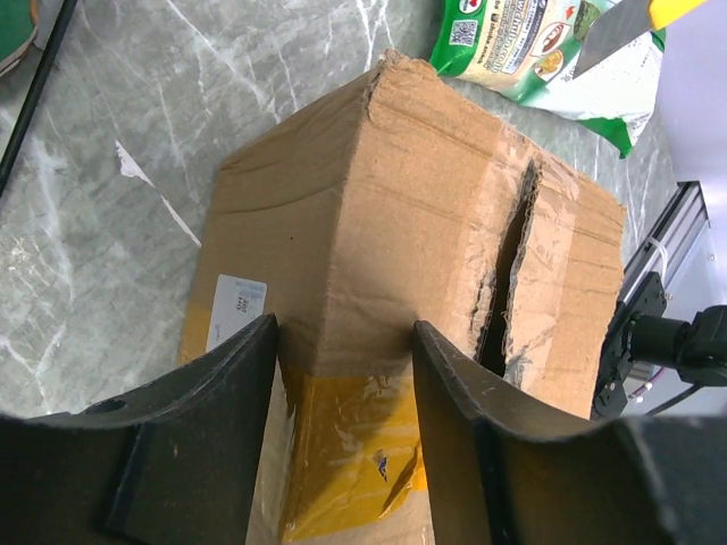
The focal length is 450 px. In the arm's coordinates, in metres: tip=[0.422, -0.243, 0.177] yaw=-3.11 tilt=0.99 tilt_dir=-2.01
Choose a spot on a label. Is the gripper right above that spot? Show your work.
Label: at (239, 303)
Going straight down, the gripper lands at: (344, 328)
Error right in the picture ≈ -0.018 m
Error up in the picture ≈ 0.005 m
Picture right, in the arm's axes = (cos(yaw), sin(yaw)) = (cos(-3.11), sin(-3.11)) = (-1.000, -0.032)
Picture up, in the arm's axes = (-sin(yaw), cos(yaw)) = (0.032, -1.000)
Move = error right × picture right + error up × picture up = -0.018 × (-1.000, -0.032) + 0.005 × (0.032, -1.000) = (0.018, -0.004) m
Goal = tip + move = (0.422, -0.243) + (0.018, -0.004) = (0.440, -0.247) m
Length of the move = √(0.018² + (-0.004)²) = 0.018 m
Lined up (within 0.02 m)? 0.018 < 0.02, so yes
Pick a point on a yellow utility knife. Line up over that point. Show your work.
Yellow utility knife: at (632, 17)
Going straight down, the gripper lands at: (344, 328)
Error right in the picture ≈ 0.095 m
Error up in the picture ≈ 0.113 m
Picture right, in the arm's axes = (cos(yaw), sin(yaw)) = (cos(-3.11), sin(-3.11)) = (-1.000, -0.032)
Picture up, in the arm's axes = (-sin(yaw), cos(yaw)) = (0.032, -1.000)
Move = error right × picture right + error up × picture up = 0.095 × (-1.000, -0.032) + 0.113 × (0.032, -1.000) = (-0.091, -0.116) m
Goal = tip + move = (0.422, -0.243) + (-0.091, -0.116) = (0.331, -0.359) m
Length of the move = √((-0.091)² + (-0.116)²) = 0.147 m
Lined up to begin with (within 0.02 m)? 0.147 ≥ 0.02, so no
